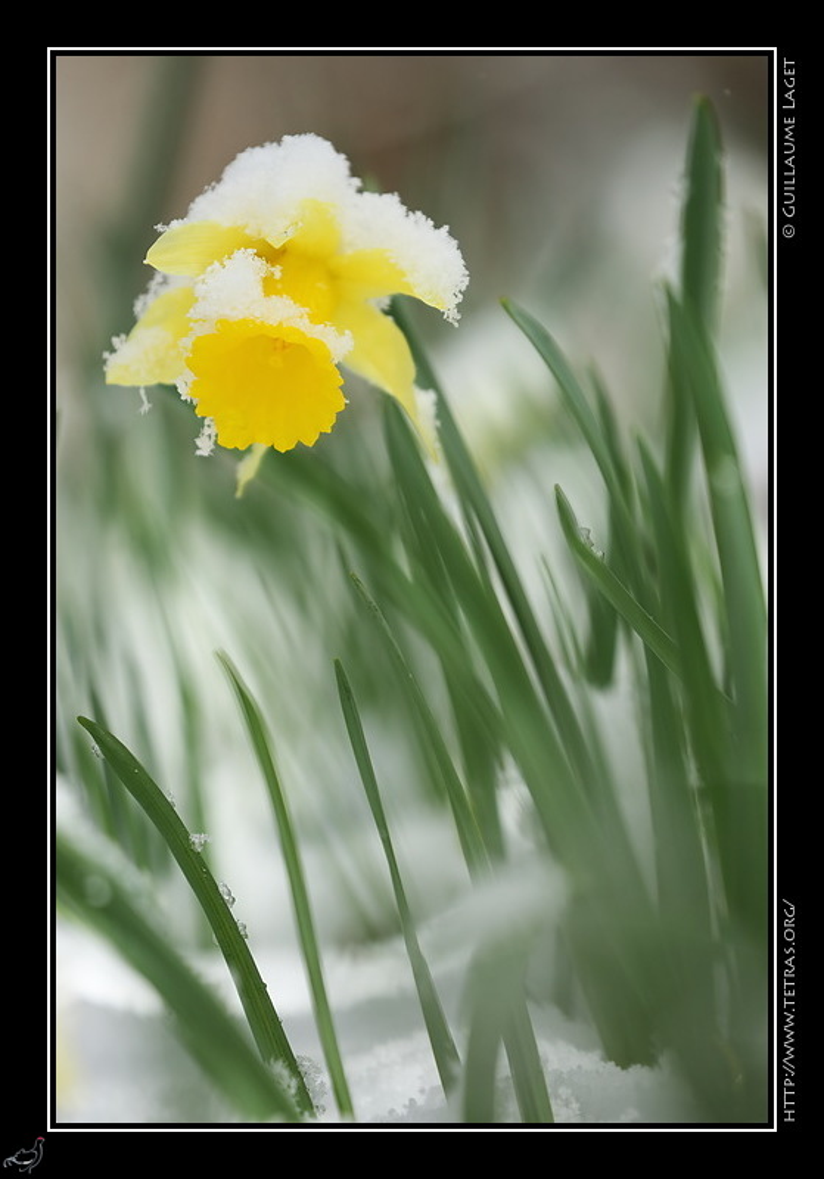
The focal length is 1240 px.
In this image, the depth of the thin green leaf at [731, 538] is roughly 244mm.
